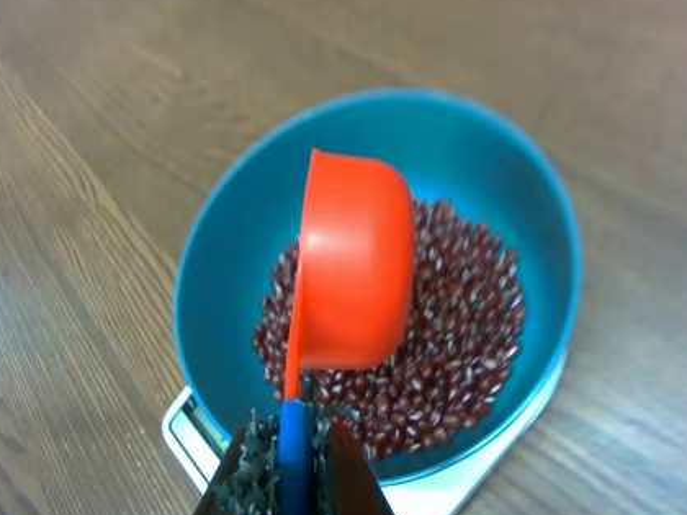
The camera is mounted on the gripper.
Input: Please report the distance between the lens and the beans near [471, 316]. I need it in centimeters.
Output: It's roughly 24.1 centimeters from the lens.
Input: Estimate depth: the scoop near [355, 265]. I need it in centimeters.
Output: The scoop near [355, 265] sits about 12.9 centimeters away.
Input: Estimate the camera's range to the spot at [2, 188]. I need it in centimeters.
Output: Close to 48.6 centimeters.
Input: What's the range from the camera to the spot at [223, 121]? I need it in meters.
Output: That's 0.422 meters.
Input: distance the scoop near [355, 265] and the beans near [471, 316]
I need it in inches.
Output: Looks like 5.0 inches.
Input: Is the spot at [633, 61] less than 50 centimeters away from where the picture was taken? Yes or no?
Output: Yes
